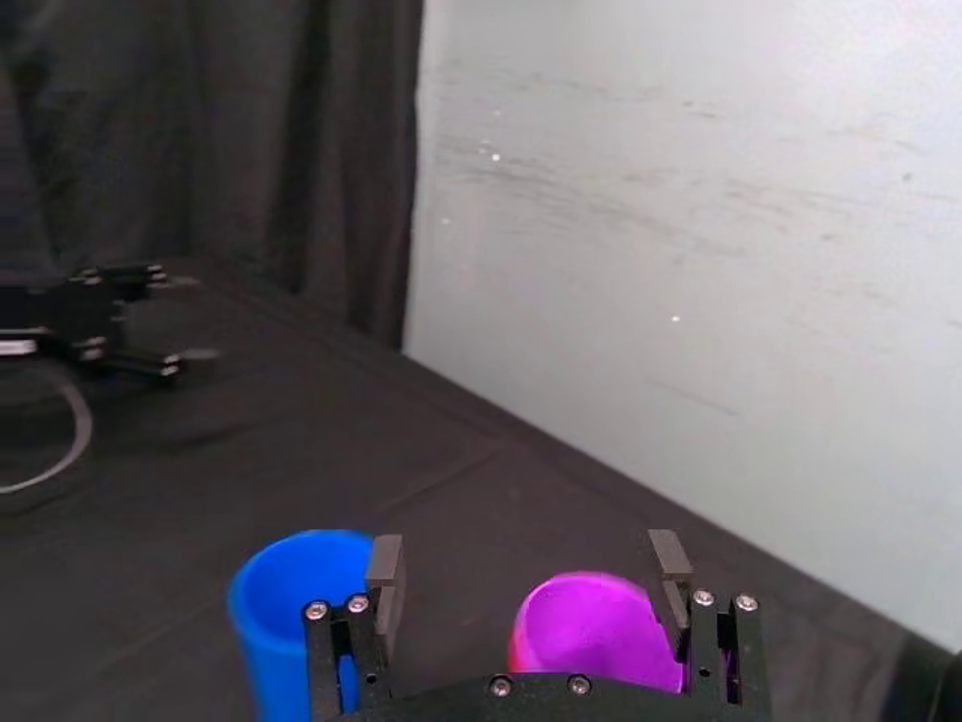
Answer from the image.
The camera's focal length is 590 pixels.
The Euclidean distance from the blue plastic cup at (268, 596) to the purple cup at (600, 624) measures fourteen centimetres.
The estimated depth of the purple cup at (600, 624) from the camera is twenty-five centimetres.
